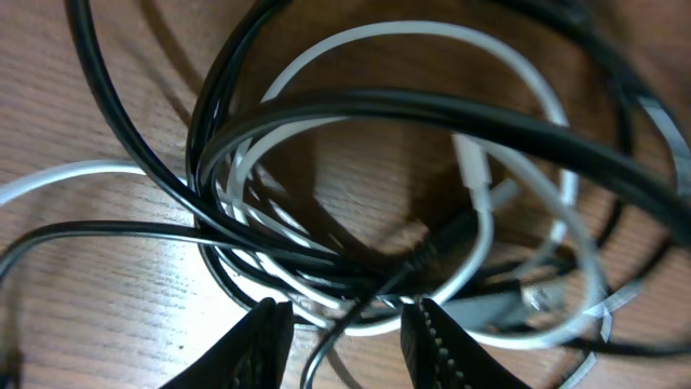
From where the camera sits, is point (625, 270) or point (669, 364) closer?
point (625, 270)

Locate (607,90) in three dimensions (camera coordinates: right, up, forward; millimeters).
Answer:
(87, 35, 116)

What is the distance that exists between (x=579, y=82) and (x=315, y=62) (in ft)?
0.283

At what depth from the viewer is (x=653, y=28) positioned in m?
0.110

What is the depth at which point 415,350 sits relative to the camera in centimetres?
8.9

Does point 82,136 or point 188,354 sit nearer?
point 82,136

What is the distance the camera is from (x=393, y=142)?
11.5 cm

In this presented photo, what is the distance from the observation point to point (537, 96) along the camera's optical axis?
0.114 meters

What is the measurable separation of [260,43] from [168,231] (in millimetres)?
65

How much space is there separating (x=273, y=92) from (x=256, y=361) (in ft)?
0.240

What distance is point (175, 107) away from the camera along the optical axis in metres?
0.104

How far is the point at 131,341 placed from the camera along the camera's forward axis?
0.134 m

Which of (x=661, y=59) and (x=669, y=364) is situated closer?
(x=661, y=59)

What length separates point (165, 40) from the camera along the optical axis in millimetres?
97

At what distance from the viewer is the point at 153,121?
0.105 meters

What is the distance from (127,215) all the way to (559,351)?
18.8 centimetres

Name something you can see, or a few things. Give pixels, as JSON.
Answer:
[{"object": "coiled white cable", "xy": [433, 30]}]

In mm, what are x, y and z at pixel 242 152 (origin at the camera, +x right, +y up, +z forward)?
(-32, 13, 107)
